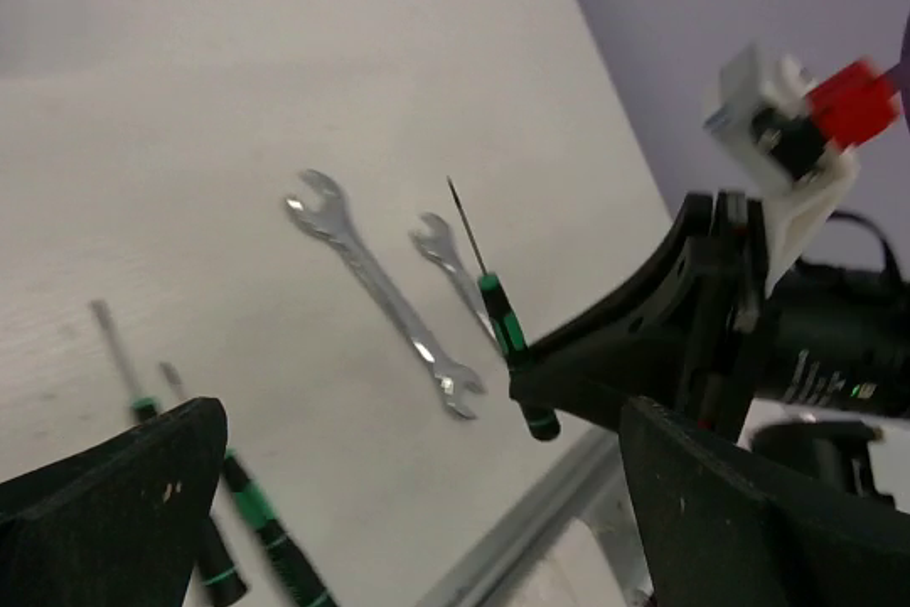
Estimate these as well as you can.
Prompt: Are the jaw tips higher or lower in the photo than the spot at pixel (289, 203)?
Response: lower

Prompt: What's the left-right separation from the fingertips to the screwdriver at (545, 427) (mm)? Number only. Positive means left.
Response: -56

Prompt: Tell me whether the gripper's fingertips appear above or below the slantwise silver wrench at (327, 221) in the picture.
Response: below

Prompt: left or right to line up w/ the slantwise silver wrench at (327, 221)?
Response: left

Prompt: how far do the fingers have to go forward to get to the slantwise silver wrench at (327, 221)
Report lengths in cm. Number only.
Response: 21.5

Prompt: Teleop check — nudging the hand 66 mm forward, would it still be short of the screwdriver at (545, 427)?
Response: yes

